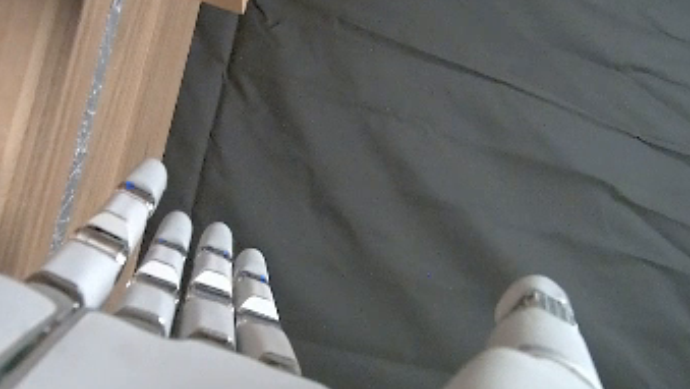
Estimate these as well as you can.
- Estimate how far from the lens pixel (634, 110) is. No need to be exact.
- 761 mm
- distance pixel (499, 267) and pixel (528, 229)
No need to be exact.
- 66 mm
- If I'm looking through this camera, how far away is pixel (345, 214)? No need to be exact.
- 596 mm
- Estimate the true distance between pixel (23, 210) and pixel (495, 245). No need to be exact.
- 582 mm
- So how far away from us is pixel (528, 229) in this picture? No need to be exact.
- 676 mm
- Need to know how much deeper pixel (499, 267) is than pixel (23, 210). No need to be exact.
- 450 mm
